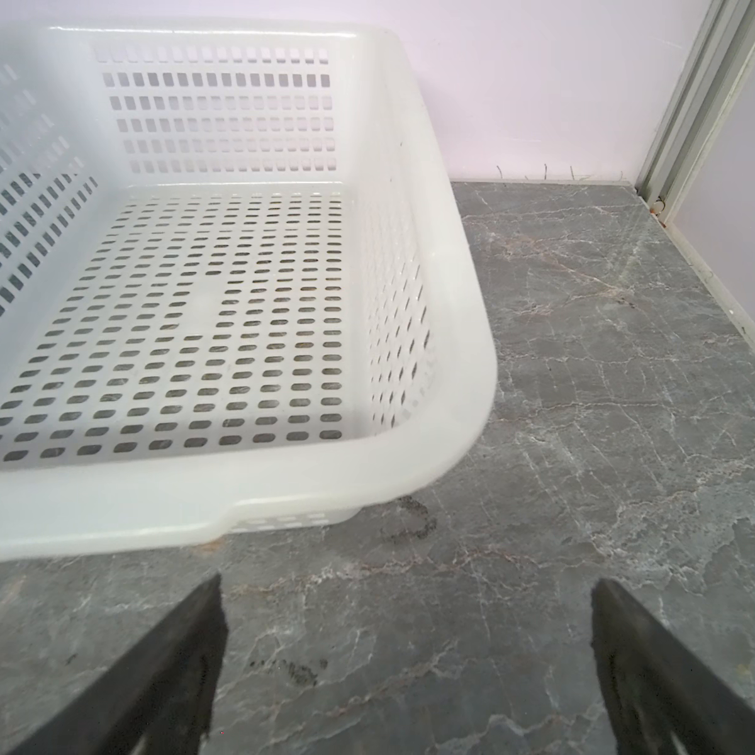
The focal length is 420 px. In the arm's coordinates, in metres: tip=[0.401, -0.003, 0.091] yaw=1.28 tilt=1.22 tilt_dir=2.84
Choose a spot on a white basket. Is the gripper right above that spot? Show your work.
White basket: pixel (142, 328)
Going straight down, the gripper lands at: (400, 674)
Gap right in the picture ≈ -0.150 m
Gap up in the picture ≈ 0.157 m
Picture right, in the arm's axes = (cos(yaw), sin(yaw)) = (cos(1.28), sin(1.28)) = (0.287, 0.958)
Picture up, in the arm's axes = (-sin(yaw), cos(yaw)) = (-0.958, 0.287)
Move = gap right · picture right + gap up · picture up = -0.150 · (0.287, 0.958) + 0.157 · (-0.958, 0.287) = (-0.193, -0.099) m
New position = tip + move = (0.401, -0.003) + (-0.193, -0.099) = (0.208, -0.102) m
Distance to move = √((-0.193)² + (-0.099)²) = 0.217 m
Lined up (within 0.02 m)? 0.217 ≥ 0.02, so no
